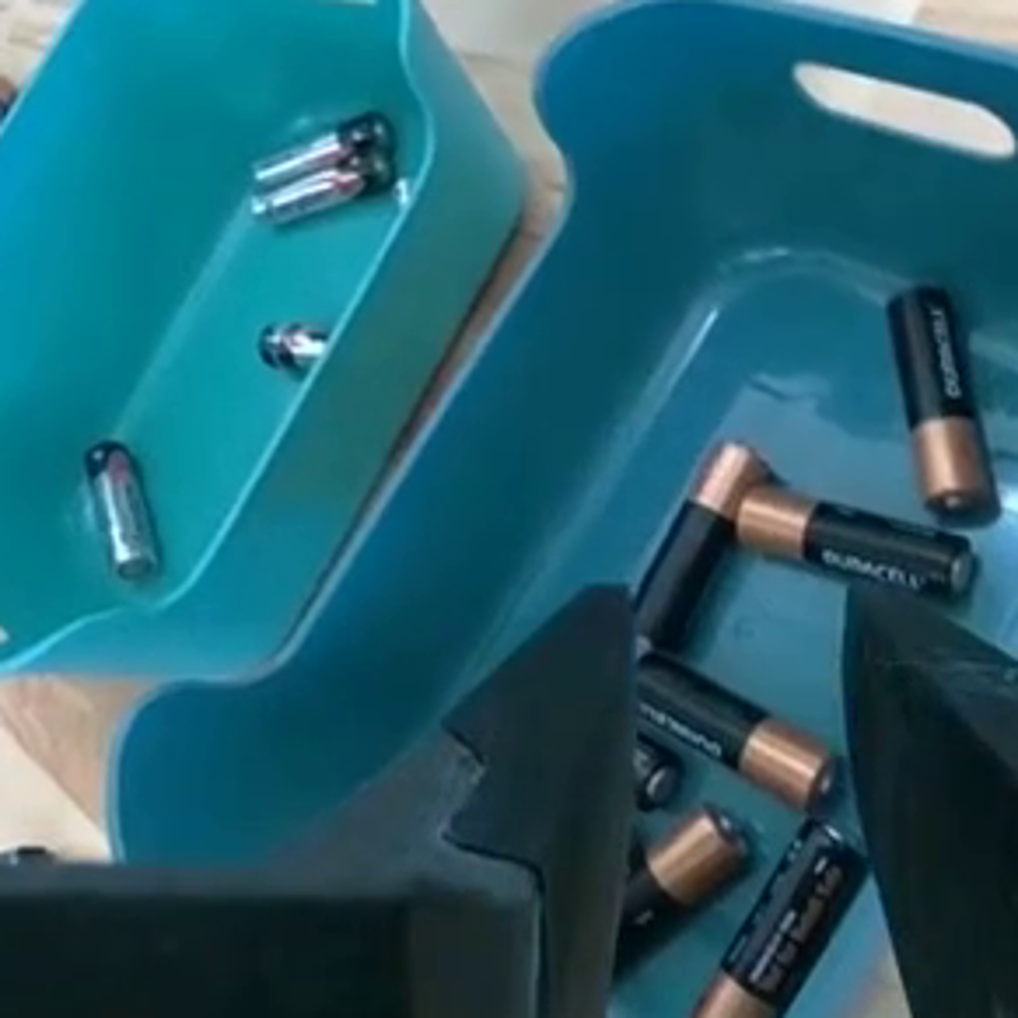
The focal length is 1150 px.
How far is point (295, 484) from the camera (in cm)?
28.6
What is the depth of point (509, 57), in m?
0.363
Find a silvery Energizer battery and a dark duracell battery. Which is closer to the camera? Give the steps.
Silvery Energizer battery: pixel (110, 470), depth ≈ 36.5 cm
Dark duracell battery: pixel (960, 488), depth ≈ 23.0 cm
Comparison: 23.0 < 36.5
Closer to the camera: dark duracell battery
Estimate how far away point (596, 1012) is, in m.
0.084
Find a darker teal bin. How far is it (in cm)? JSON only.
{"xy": [687, 334], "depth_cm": 28.4}
